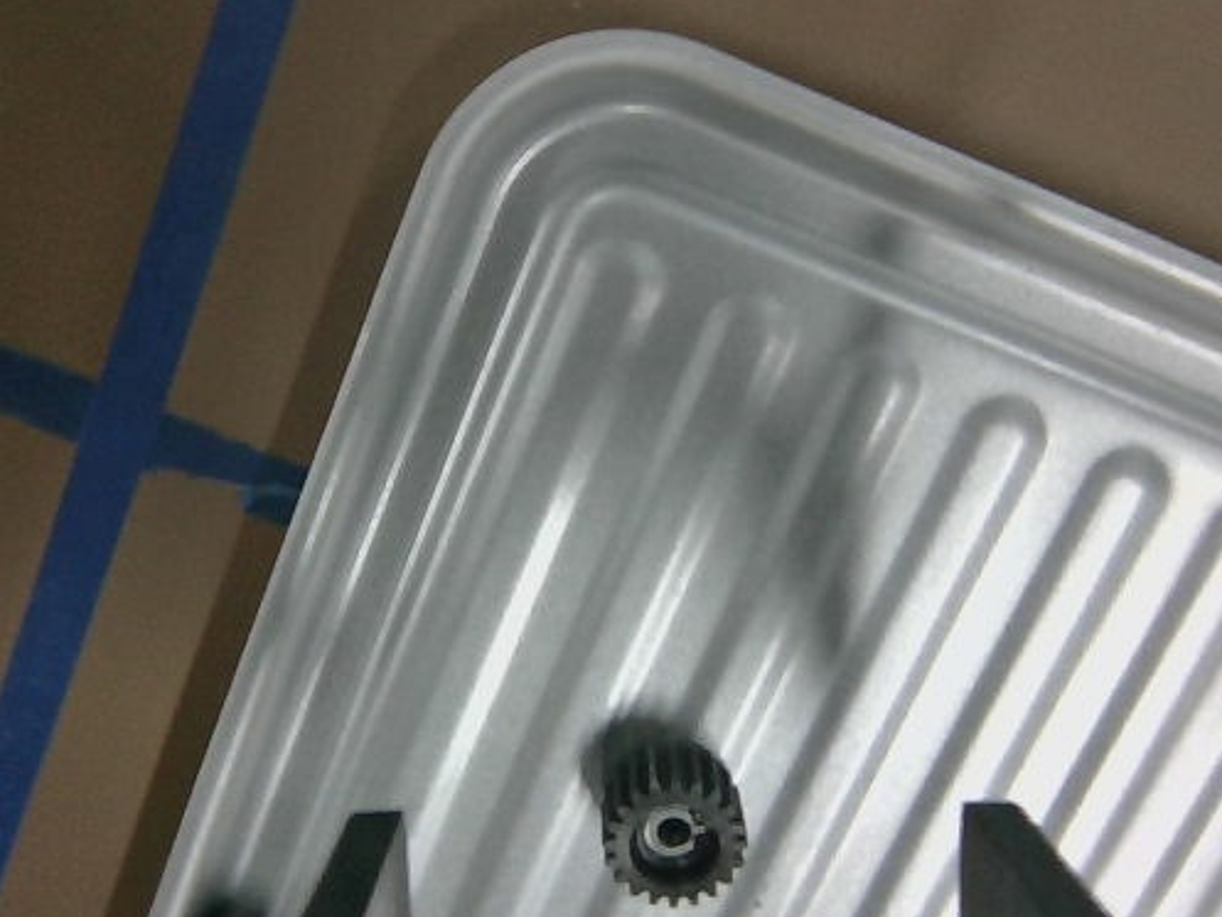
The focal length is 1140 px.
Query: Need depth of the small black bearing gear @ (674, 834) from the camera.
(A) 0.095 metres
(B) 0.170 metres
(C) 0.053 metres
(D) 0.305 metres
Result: (B)
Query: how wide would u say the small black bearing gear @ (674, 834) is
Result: 0.020 metres
